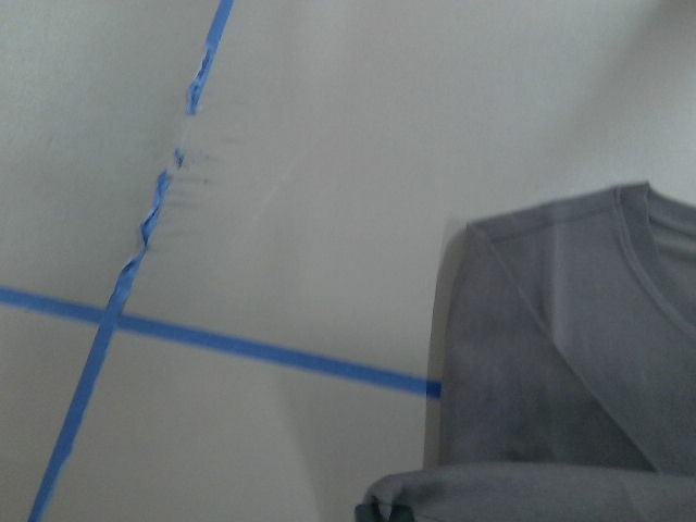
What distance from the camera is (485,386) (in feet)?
0.98

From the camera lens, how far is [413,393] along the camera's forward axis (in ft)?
0.98

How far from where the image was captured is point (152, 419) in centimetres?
28.4

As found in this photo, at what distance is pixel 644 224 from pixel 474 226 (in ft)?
0.38

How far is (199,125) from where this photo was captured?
13.62 inches

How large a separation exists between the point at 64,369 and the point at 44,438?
3.8 cm

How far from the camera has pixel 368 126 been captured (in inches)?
13.93

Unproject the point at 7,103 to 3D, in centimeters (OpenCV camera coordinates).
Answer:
(-23.4, -11.0, 34.4)

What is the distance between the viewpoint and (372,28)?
381 mm

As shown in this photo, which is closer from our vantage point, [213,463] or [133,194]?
[213,463]

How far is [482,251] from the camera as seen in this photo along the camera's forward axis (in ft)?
1.08

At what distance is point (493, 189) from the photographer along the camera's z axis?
13.53 inches

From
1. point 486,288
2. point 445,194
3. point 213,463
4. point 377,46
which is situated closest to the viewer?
point 213,463

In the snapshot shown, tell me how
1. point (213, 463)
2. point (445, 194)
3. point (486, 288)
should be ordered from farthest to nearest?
point (445, 194) → point (486, 288) → point (213, 463)

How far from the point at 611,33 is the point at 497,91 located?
0.11 metres

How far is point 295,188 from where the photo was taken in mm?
335

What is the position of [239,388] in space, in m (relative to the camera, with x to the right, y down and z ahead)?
(-0.063, 0.072, 0.292)

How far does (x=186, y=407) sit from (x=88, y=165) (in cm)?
17.2

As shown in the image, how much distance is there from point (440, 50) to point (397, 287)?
18.9 centimetres

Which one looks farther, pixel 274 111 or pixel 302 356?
pixel 274 111

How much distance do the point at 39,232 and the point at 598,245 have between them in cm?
35.9

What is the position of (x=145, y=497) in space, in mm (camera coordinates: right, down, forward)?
(-109, 125, 271)

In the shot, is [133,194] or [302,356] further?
[133,194]
